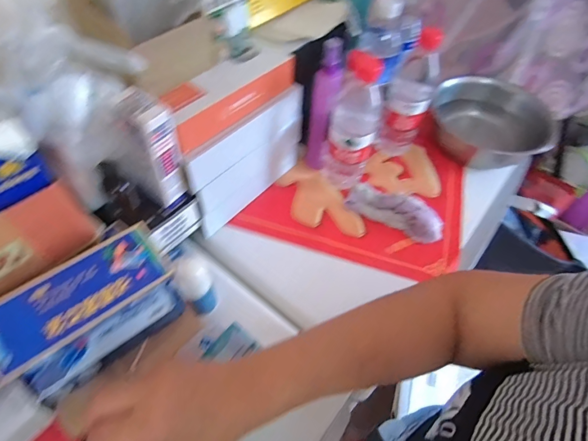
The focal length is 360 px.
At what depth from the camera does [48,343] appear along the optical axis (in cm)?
29.3

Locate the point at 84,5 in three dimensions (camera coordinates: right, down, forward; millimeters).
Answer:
(-214, -220, 365)

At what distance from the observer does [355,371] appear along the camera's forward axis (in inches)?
12.11

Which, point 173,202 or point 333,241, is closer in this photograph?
point 173,202

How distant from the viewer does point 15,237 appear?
30.9 cm

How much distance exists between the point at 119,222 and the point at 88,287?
0.103 meters

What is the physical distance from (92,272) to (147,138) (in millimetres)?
133

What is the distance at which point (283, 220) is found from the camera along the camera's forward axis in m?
0.540

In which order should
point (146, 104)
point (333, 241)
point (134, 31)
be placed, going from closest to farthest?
point (146, 104) → point (134, 31) → point (333, 241)

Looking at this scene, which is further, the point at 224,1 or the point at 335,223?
the point at 335,223

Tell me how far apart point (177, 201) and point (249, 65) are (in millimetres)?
190

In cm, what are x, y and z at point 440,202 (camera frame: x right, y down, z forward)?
(23.3, -2.9, 56.7)

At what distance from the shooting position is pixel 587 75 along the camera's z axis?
803mm

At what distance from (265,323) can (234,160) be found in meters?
0.224

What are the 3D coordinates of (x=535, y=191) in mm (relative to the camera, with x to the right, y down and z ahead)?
(778, -95, 1149)

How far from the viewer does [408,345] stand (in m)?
0.318

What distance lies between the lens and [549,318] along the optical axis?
0.853ft

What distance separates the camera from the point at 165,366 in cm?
27.2

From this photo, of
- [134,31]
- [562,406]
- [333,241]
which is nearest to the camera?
[562,406]

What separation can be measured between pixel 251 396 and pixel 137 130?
0.846ft

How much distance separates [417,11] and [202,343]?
1.865ft

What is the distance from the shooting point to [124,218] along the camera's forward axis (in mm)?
409
